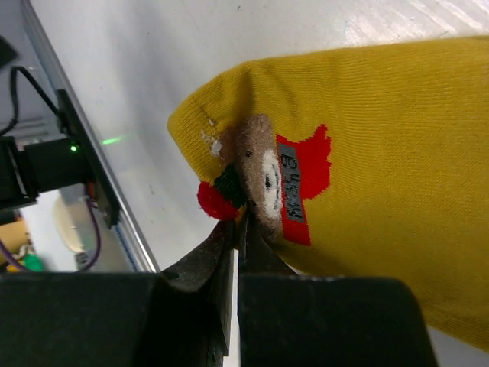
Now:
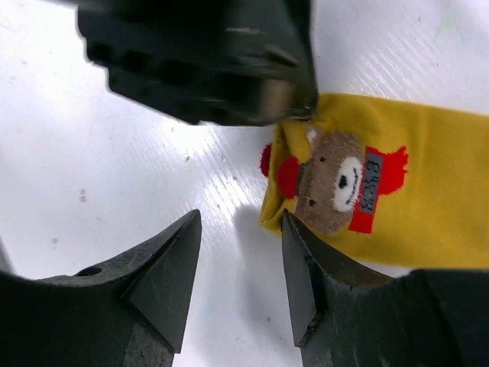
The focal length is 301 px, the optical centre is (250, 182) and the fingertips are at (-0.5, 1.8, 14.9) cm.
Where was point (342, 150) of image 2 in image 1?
[260, 140]
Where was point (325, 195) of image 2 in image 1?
[259, 197]
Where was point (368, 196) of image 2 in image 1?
[292, 201]
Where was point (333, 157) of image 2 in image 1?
[255, 149]
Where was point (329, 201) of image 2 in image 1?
[263, 204]
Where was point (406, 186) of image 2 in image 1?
[333, 186]
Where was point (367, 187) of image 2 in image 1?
[289, 189]
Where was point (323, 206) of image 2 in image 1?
[261, 209]
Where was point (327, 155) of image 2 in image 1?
[250, 148]
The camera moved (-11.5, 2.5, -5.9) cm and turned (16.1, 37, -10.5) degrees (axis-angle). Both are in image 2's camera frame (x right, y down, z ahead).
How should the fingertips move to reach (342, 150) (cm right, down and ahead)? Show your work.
Match in image 1: (260, 140)
Lens distortion: small
With the camera's turn undone = (260, 140) rotated by (-16.1, -37, 10.5) degrees = (39, 210)
Disparity in x = 39 − 342 = -303 px
Pixels from centre = 39 − 250 = -211 px
Depth = (focal length × move right − pixels from centre × move ahead) ÷ disparity = (301 × (-11.5) − (-211) × (-5.9)) ÷ (-303) = (-3461.5 − 1244.9) ÷ (-303) = -4706.4 ÷ (-303) = 15.5 cm
Right of the camera = (x − centre x) × depth ÷ focal length = (342 − 250) × 15.5 ÷ 301 = 4.7 cm
Down from the camera = (y − centre y) × depth ÷ focal length = (150 − 182) × 15.5 ÷ 301 = -1.6 cm
From the fingertips = (right, down, depth) − fingertips = (4.7, -1.6, 15.5) − (-0.5, 1.8, 14.9) = (5.2, -3.4, 0.6) cm
Between the fingers? no
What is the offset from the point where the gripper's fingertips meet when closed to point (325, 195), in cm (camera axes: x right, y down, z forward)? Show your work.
Match in image 1: (259, 197)
Lens distortion: small
With the camera's turn undone = (259, 197) rotated by (-16.1, -37, 10.5) degrees = (15, 282)
Disparity in x = 15 − 325 = -310 px
Pixels from centre = 15 − 250 = -235 px
Depth = (focal length × move right − pixels from centre × move ahead) ÷ disparity = (301 × (-11.5) − (-235) × (-5.9)) ÷ (-310) = (-3461.5 − 1386.5) ÷ (-310) = -4848 ÷ (-310) = 15.6 cm
Right of the camera = (x − centre x) × depth ÷ focal length = (325 − 250) × 15.6 ÷ 301 = 3.9 cm
Down from the camera = (y − centre y) × depth ÷ focal length = (195 − 182) × 15.6 ÷ 301 = 0.7 cm
From the fingertips = (right, down, depth) − fingertips = (3.9, 0.7, 15.6) − (-0.5, 1.8, 14.9) = (4.4, -1.1, 0.7) cm
Between the fingers? maybe
